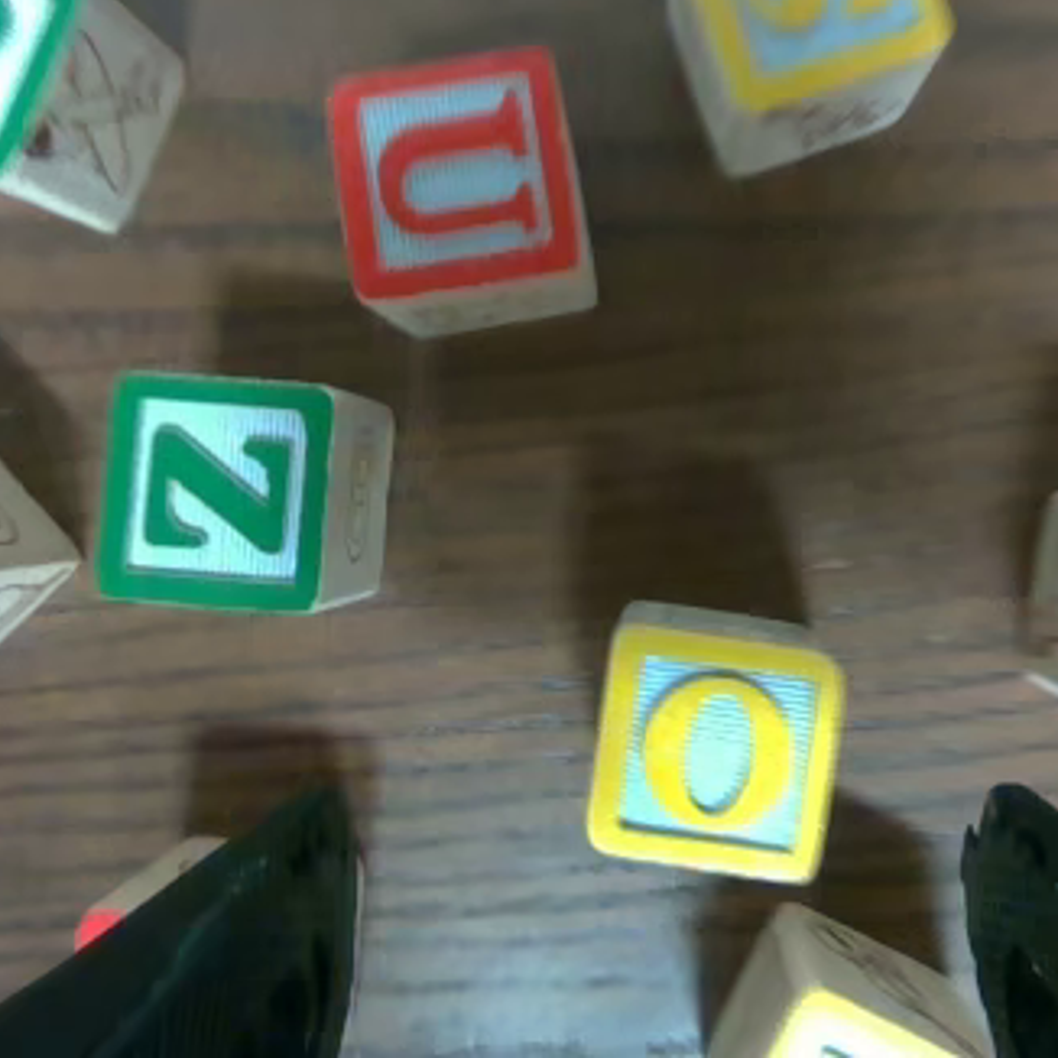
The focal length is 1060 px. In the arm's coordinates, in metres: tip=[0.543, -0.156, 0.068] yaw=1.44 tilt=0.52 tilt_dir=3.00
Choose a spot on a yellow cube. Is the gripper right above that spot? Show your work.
Yellow cube: pixel (722, 689)
Going straight down, the gripper lands at: (643, 760)
Error right in the picture ≈ 0.010 m
Error up in the picture ≈ 0.009 m
Picture right, in the arm's axes = (cos(yaw), sin(yaw)) = (cos(1.44), sin(1.44)) = (0.130, 0.991)
Picture up, in the arm's axes = (-sin(yaw), cos(yaw)) = (-0.991, 0.130)
Move = error right · picture right + error up · picture up = 0.010 · (0.130, 0.991) + 0.009 · (-0.991, 0.130) = (-0.008, 0.011) m
New position = tip + move = (0.543, -0.156) + (-0.008, 0.011) = (0.535, -0.145) m
Length of the move = √((-0.008)² + 0.011²) = 0.014 m
Lined up (within 0.02 m)? 0.014 < 0.02, so yes
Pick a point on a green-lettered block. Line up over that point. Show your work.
Green-lettered block: pixel (245, 459)
Going straight down, the gripper lands at: (643, 760)
Error right in the picture ≈ -0.052 m
Error up in the picture ≈ 0.037 m
Picture right, in the arm's axes = (cos(yaw), sin(yaw)) = (cos(1.44), sin(1.44)) = (0.130, 0.991)
Picture up, in the arm's axes = (-sin(yaw), cos(yaw)) = (-0.991, 0.130)
Move = error right · picture right + error up · picture up = -0.052 · (0.130, 0.991) + 0.037 · (-0.991, 0.130) = (-0.043, -0.047) m
New position = tip + move = (0.543, -0.156) + (-0.043, -0.047) = (0.500, -0.203) m
Length of the move = √((-0.043)² + (-0.047)²) = 0.064 m
Already lined up (within 0.02 m)? 0.064 ≥ 0.02, so no
